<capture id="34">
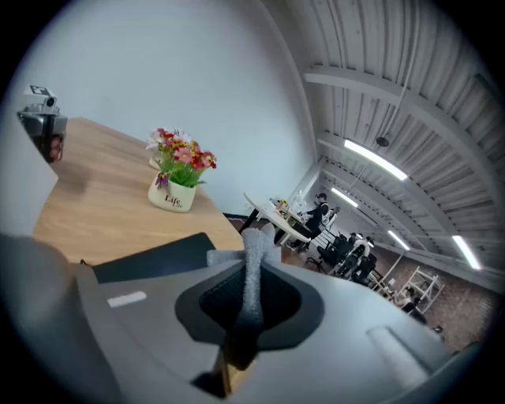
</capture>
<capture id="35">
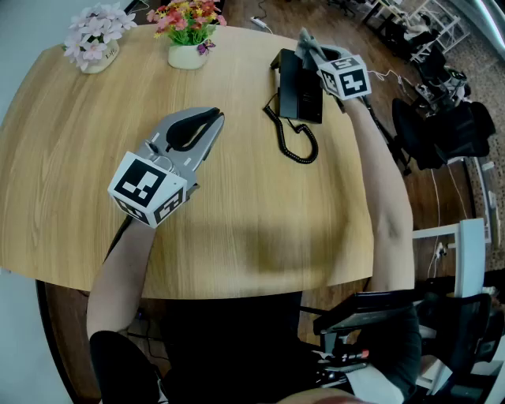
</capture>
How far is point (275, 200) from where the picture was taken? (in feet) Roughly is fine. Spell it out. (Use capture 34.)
Eleven feet.
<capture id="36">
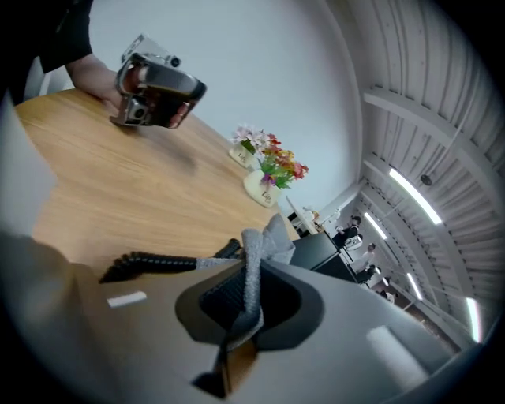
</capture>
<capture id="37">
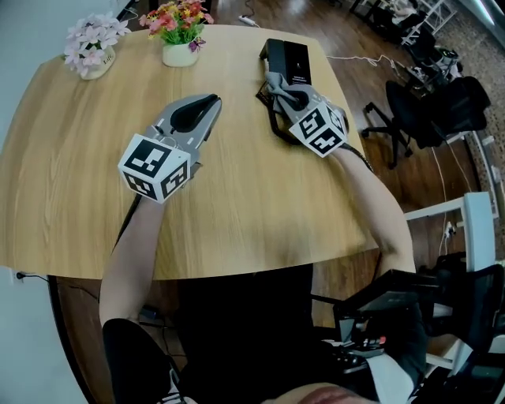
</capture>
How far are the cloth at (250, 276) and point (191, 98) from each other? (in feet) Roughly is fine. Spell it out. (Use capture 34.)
Five feet.
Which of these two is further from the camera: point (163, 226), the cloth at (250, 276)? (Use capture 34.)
Point (163, 226).
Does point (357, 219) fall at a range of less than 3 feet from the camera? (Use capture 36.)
No.
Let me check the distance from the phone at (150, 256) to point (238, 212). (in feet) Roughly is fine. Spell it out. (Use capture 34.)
Eight feet.
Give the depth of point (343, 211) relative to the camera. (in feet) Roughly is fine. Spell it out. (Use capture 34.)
Fourteen feet.
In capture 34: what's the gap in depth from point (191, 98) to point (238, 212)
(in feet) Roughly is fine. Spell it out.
Five feet.
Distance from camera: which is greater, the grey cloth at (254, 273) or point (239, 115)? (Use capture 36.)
Point (239, 115).
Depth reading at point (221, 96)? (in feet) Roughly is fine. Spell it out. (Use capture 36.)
Three feet.
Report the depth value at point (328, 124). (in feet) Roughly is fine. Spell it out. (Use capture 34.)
Eight feet.
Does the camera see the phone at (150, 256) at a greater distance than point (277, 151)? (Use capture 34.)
No.
